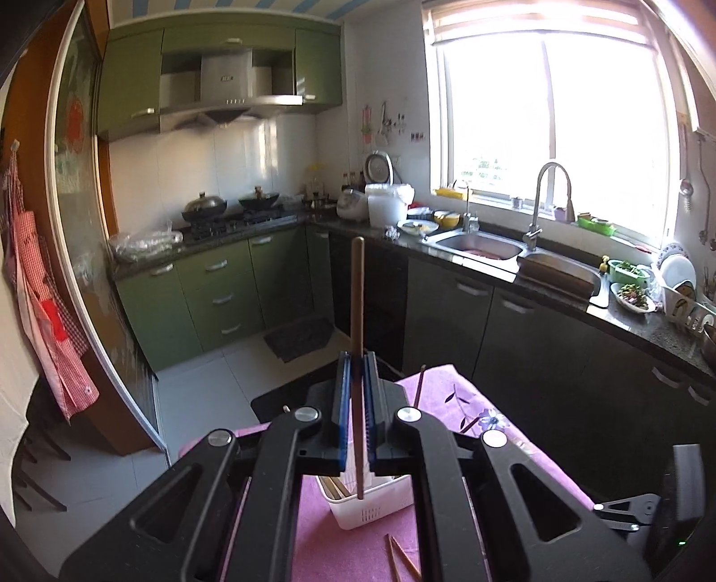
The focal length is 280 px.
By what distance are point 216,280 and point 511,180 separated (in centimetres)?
181.7

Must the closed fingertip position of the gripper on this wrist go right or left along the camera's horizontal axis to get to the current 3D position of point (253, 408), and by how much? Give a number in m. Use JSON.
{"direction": "left", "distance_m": 0.562}

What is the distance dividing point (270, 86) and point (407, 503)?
99.94 inches

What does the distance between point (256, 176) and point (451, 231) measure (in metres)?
1.548

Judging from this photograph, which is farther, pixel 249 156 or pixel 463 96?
pixel 249 156

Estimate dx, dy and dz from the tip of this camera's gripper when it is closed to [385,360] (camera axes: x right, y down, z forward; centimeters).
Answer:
(17.8, 35.2, 143.0)

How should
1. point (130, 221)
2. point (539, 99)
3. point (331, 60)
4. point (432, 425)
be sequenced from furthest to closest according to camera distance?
point (331, 60), point (130, 221), point (539, 99), point (432, 425)

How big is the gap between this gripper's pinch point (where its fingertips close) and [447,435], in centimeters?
6.9

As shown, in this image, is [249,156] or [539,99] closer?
[539,99]

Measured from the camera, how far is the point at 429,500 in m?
0.046

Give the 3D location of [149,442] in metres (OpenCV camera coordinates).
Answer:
(-1.059, 0.768, 0.965)

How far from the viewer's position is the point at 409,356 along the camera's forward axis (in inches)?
53.57

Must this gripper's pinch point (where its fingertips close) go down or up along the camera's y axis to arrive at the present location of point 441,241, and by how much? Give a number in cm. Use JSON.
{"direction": "up", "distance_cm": 27.3}

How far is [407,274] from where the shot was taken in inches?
46.60

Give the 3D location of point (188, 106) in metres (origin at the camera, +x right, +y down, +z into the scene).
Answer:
(-0.964, -1.087, 1.097)

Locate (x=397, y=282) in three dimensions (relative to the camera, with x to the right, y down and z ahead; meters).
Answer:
(0.193, -0.053, 1.247)

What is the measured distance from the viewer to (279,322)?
6.356 feet

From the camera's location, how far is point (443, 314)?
107.8 cm

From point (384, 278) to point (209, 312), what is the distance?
1.105 meters

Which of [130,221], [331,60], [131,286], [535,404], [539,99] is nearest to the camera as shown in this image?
[535,404]

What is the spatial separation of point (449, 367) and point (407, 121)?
1573 mm

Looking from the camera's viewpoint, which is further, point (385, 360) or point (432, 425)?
point (385, 360)

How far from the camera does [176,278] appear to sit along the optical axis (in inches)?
53.55

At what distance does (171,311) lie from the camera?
1.396 meters

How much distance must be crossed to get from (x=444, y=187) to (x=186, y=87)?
196.8 cm

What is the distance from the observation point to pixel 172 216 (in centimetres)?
161.1

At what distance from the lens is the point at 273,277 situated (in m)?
1.774
